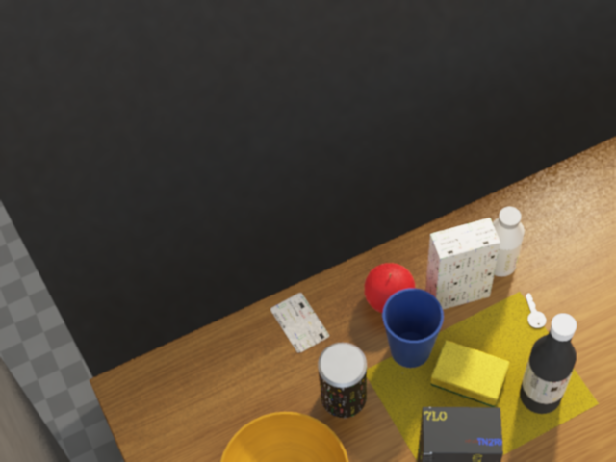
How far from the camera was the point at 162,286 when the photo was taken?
2.157m

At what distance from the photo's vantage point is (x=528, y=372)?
157.2 centimetres

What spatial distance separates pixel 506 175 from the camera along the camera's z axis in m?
2.457

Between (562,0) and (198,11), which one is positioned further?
(562,0)

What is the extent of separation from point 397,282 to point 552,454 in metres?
0.325

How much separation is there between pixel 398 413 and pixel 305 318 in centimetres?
20.4

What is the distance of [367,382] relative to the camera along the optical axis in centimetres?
168.1

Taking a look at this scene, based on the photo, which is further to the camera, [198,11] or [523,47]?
[523,47]

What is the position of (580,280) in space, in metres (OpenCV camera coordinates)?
(0.412, 0.075, 1.749)

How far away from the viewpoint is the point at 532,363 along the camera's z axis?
1540mm

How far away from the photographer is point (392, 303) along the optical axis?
5.349 ft

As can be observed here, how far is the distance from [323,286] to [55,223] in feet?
1.459

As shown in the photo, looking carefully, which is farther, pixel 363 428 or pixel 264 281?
pixel 264 281

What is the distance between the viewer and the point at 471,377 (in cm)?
164.4

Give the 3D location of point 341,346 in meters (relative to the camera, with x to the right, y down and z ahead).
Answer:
(0.045, 0.158, 1.578)

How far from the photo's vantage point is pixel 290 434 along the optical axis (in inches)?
63.97

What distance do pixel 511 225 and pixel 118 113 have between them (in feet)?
1.946
